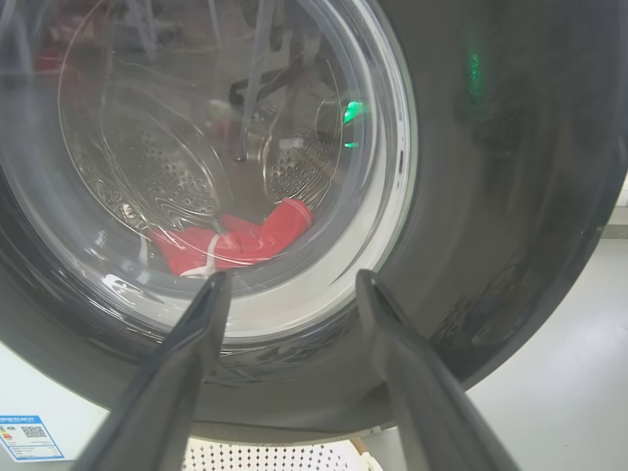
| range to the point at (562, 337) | 80.6 cm |
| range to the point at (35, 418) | 36.2 cm |
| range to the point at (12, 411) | 35.1 cm |
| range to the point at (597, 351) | 77.4 cm |
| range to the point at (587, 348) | 78.0 cm |
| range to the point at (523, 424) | 58.0 cm |
